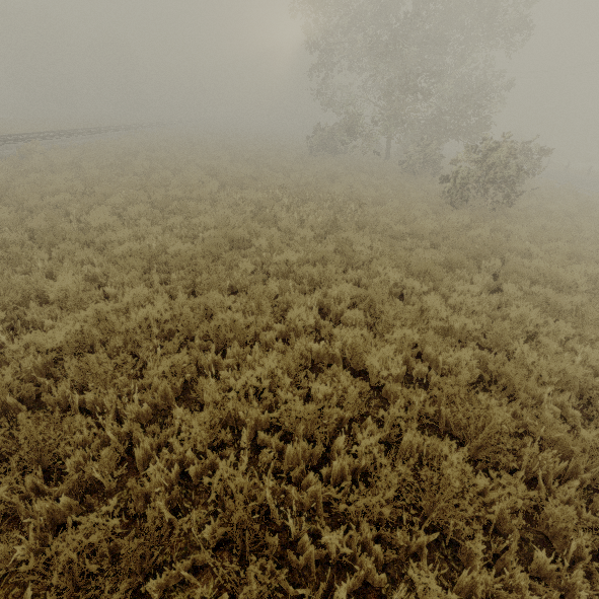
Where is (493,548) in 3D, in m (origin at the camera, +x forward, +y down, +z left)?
(3.13, 2.36, -1.84)

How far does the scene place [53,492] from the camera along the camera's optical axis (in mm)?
3087

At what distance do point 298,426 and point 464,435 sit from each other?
2.07m

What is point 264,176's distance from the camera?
1636 cm

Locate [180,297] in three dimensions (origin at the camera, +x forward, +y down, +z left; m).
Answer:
(6.03, -0.05, 2.19)

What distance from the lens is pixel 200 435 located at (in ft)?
11.8

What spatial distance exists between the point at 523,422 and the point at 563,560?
62.7 inches

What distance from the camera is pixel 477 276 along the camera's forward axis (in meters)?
7.78

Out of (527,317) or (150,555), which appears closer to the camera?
(150,555)

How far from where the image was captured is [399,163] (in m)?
23.6

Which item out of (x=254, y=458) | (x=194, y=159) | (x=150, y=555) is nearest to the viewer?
(x=150, y=555)

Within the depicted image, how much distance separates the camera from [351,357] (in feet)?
16.9

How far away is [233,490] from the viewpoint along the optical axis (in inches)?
124

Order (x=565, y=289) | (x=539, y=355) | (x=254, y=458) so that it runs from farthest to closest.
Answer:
1. (x=565, y=289)
2. (x=539, y=355)
3. (x=254, y=458)

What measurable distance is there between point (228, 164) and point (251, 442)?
60.5ft

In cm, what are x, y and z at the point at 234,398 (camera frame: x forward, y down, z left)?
(414, 125, 82)

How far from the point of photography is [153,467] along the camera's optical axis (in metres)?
3.34

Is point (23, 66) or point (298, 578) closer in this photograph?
point (298, 578)

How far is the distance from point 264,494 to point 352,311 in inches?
144

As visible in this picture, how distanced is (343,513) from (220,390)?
1959 millimetres

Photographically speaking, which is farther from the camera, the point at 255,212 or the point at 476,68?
the point at 476,68
